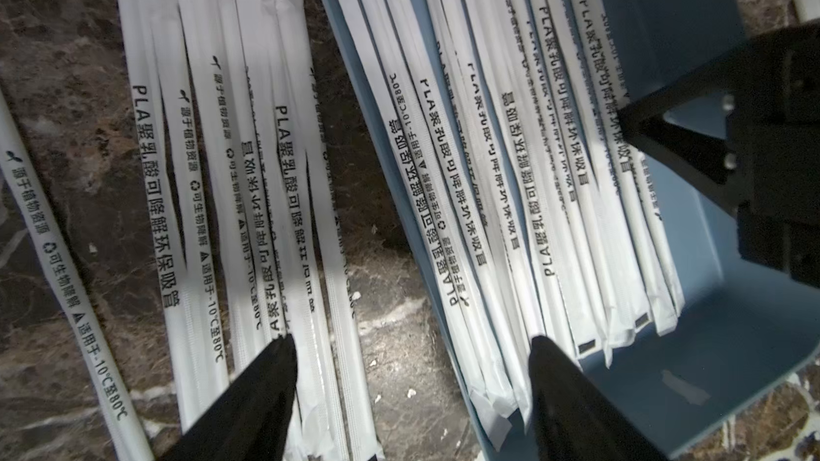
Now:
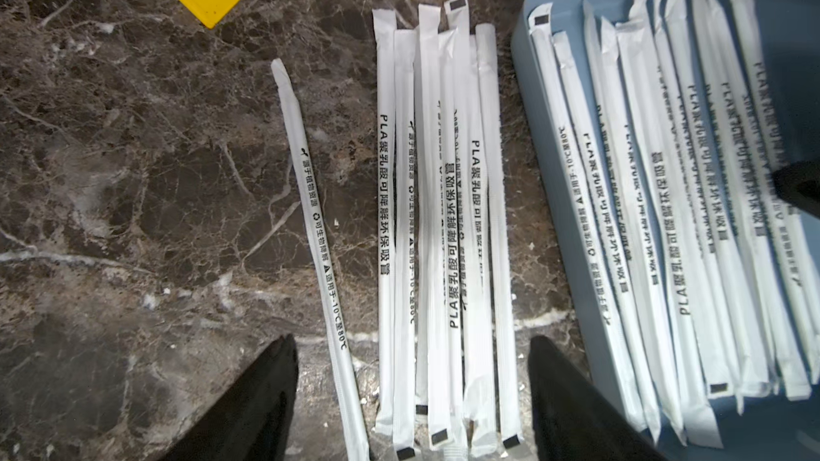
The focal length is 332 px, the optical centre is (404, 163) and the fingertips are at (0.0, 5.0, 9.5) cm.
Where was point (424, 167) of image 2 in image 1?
[206, 152]
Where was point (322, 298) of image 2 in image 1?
[84, 356]
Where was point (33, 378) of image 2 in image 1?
out of view
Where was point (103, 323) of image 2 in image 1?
out of view
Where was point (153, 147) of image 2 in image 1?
out of view
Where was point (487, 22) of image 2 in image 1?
out of view
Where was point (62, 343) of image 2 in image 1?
out of view
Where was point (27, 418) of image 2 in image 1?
out of view
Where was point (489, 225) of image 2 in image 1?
[312, 214]
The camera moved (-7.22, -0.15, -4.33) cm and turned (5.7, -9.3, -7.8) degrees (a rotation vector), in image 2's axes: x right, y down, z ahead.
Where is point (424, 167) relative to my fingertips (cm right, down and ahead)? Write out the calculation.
In image 1: (206, 152)
Lens distortion: small
With the camera's turn undone = (206, 152) rotated by (-5.7, 9.3, 7.8) degrees = (274, 163)
Parallax in x = 274 - 424 = -150 px
Pixels from centre = 274 - 404 = -130 px
Depth = (focal length * move right - pixels from centre * move ahead) / parallax = (332 * (-7.22) - (-130) * (-4.33)) / (-150) = (-2397.04 - 562.9) / (-150) = -2959.94 / (-150) = 19.7 cm
Right of the camera = (x - centre x) * depth / focal length = (424 - 404) * 19.7 / 332 = 1.2 cm
Down from the camera = (y - centre y) * depth / focal length = (167 - 163) * 19.7 / 332 = 0.2 cm
From the fingertips = (right, down, depth) - fingertips = (1.2, 0.2, 19.7) - (0.0, 5.0, 9.5) = (1.2, -4.8, 10.2) cm
Would the fingertips close on that exact spot? no
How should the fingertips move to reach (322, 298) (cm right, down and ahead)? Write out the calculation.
In image 1: (84, 356)
Lens distortion: small
With the camera's turn undone = (84, 356) rotated by (-5.7, 9.3, 7.8) degrees = (139, 333)
Parallax in x = 139 - 322 = -183 px
Pixels from centre = 139 - 404 = -265 px
Depth = (focal length * move right - pixels from centre * move ahead) / parallax = (332 * (-7.22) - (-265) * (-4.33)) / (-183) = (-2397.04 - 1147.45) / (-183) = -3544.49 / (-183) = 19.4 cm
Right of the camera ≈ -4.8 cm
Down from the camera ≈ 7.4 cm
From the fingertips = (right, down, depth) - fingertips = (-4.8, 7.4, 19.4) - (0.0, 5.0, 9.5) = (-4.8, 2.4, 9.9) cm
Would the fingertips close on that exact spot? no
